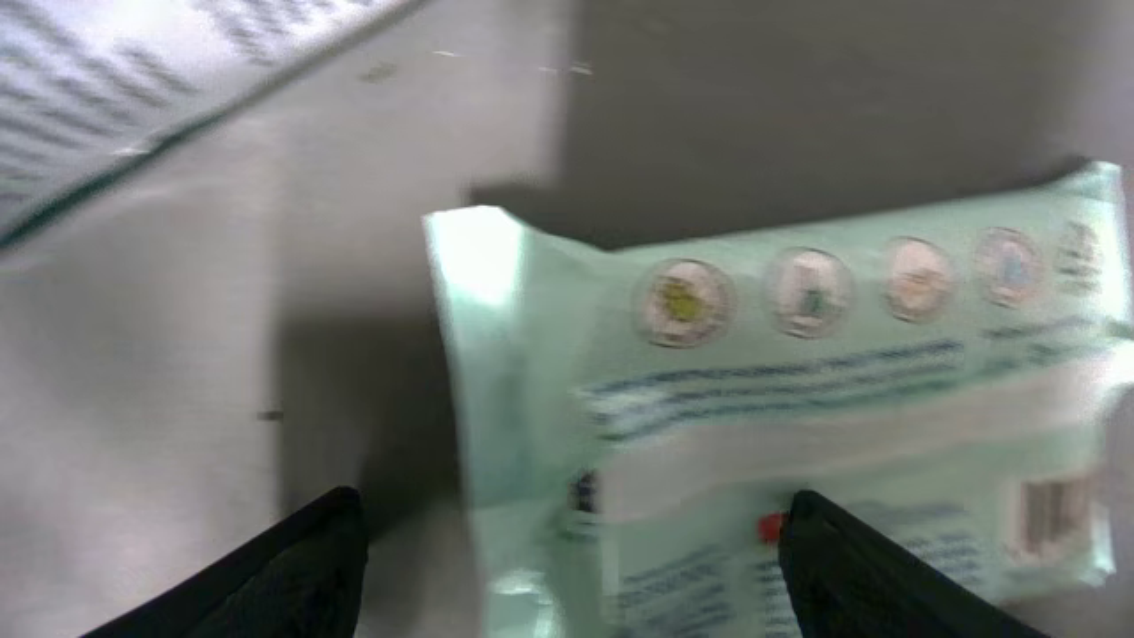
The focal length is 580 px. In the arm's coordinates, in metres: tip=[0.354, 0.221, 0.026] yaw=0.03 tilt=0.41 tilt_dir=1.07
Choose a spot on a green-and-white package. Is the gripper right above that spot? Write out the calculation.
Green-and-white package: at (876, 360)
Spot straight below the gripper: (565, 523)
Error right in the image ~ 0.054 m
Error up in the image ~ 0.026 m
Image right, in the arm's axes = (cos(yaw), sin(yaw)) = (cos(0.03), sin(0.03)) = (1.000, 0.030)
Image up, in the arm's axes = (-sin(yaw), cos(yaw)) = (-0.030, 1.000)
Move = error right * image right + error up * image up = 0.054 * (1.000, 0.030) + 0.026 * (-0.030, 1.000) = (0.053, 0.028) m
New position = tip + move = (0.354, 0.221) + (0.053, 0.028) = (0.407, 0.249) m
Length of the move = sqrt(0.053**2 + 0.028**2) = 0.060 m
Lined up (within 0.02 m)? 0.060 >= 0.02, so no
